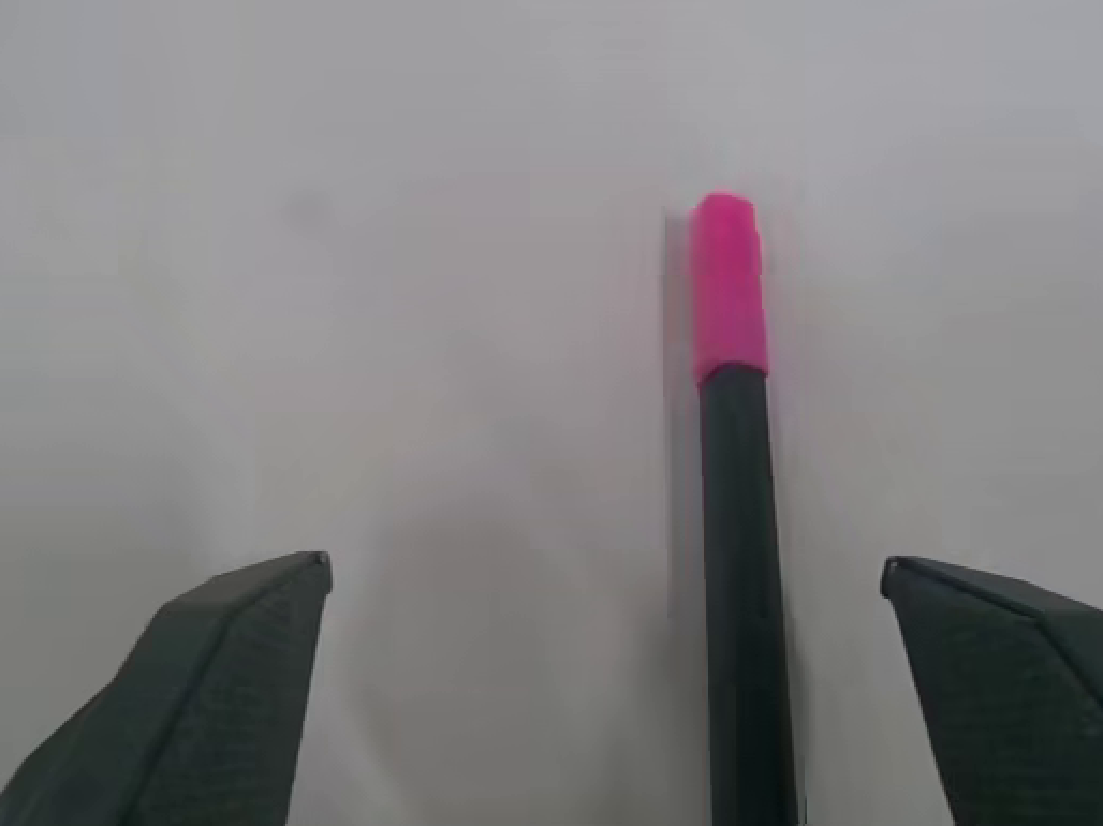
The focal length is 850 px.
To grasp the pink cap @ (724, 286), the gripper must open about 1.1 cm.
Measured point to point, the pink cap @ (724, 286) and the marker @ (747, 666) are 6.0 cm apart.
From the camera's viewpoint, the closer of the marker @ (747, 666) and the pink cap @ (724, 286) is the marker.
